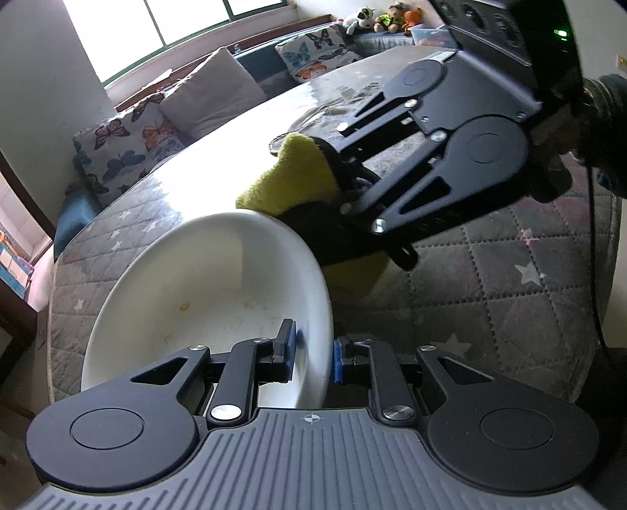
The point at (317, 20) is at a depth of 200.1 centimetres.
The distance between the lens and the point at (361, 139) is 17.1 centimetres.
The depth at the point at (412, 66) is 15.9 centimetres.
By my estimate, the point at (391, 403) is 6.4 centimetres from the camera.
